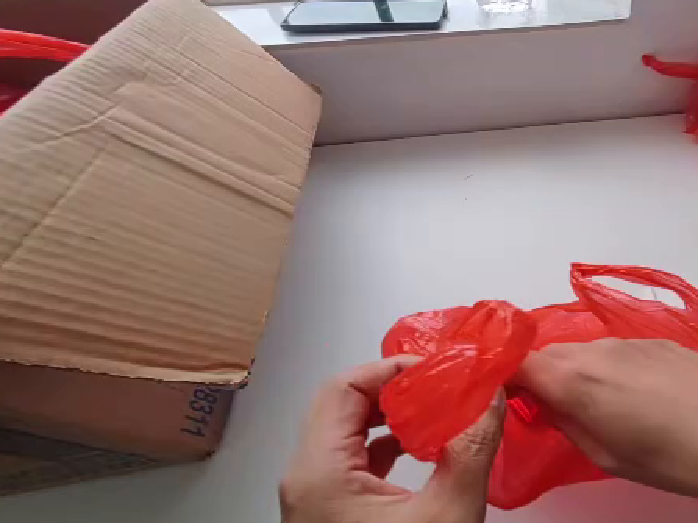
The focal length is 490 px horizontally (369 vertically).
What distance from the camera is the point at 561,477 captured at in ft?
0.733

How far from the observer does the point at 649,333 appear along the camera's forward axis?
0.789 ft

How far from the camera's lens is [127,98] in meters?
0.350

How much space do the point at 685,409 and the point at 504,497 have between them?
0.090 meters

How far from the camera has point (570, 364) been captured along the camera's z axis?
0.662ft

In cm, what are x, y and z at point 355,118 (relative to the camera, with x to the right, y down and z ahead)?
(0.3, -24.8, 67.8)

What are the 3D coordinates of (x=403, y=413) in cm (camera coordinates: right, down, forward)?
(1.9, 6.8, 18.5)

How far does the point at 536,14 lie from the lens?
18.18 inches

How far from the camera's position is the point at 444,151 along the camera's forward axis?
65.1cm

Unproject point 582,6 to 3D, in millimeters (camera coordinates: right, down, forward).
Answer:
(226, -361, 444)

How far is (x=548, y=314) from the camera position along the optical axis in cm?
29.5

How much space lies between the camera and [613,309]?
0.839 feet

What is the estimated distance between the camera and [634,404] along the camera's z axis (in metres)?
0.176
